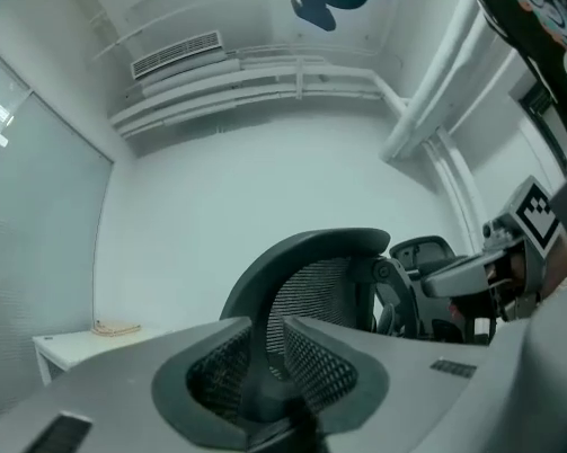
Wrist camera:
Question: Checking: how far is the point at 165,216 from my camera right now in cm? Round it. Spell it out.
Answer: One hundred thirty-one centimetres.

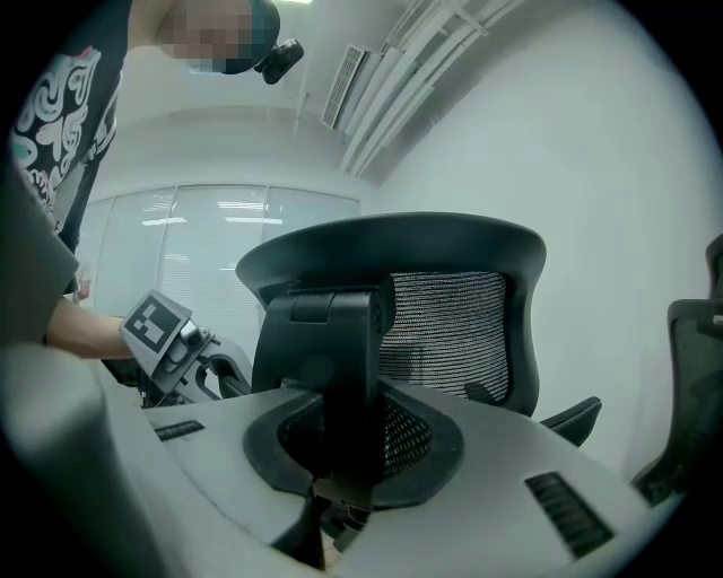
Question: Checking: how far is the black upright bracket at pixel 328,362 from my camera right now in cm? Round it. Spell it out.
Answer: Eight centimetres.

